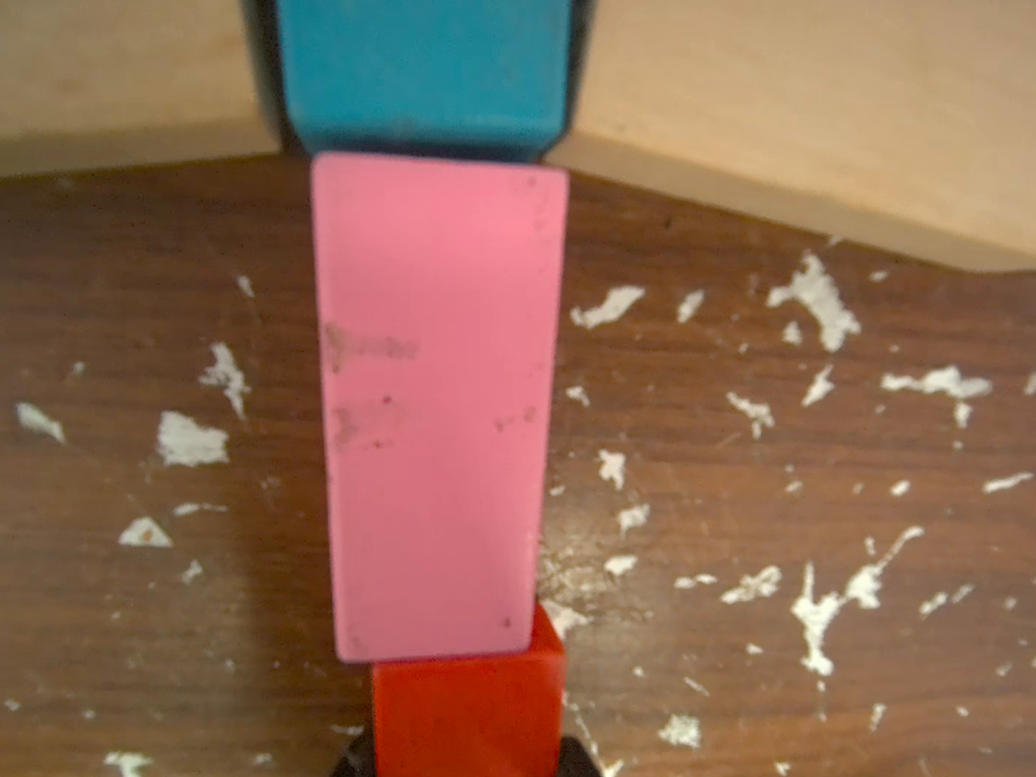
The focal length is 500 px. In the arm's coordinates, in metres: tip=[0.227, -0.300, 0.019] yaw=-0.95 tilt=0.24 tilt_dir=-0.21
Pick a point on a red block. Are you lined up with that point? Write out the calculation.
Red block: at (464, 705)
Where the gripper would land: (456, 737)
Error right in the picture ≈ -0.002 m
Error up in the picture ≈ 0.021 m
Picture right, in the arm's axes = (cos(yaw), sin(yaw)) = (cos(-0.95), sin(-0.95)) = (0.582, -0.813)
Picture up, in the arm's axes = (-sin(yaw), cos(yaw)) = (0.813, 0.582)
Move = error right × picture right + error up × picture up = -0.002 × (0.582, -0.813) + 0.021 × (0.813, 0.582) = (0.016, 0.014) m
New position = tip + move = (0.227, -0.300) + (0.016, 0.014) = (0.243, -0.286) m
Length of the move = √(0.016² + 0.014²) = 0.021 m
Lined up (within 0.02 m)? 0.021 ≥ 0.02, so no
